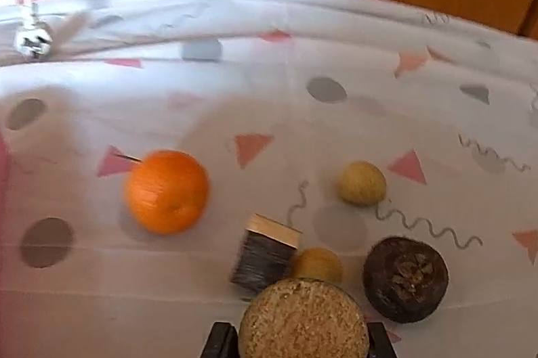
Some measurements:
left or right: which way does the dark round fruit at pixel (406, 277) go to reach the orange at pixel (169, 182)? left
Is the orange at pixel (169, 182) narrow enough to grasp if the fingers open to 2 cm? no
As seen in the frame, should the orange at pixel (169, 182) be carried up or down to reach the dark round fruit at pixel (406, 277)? down
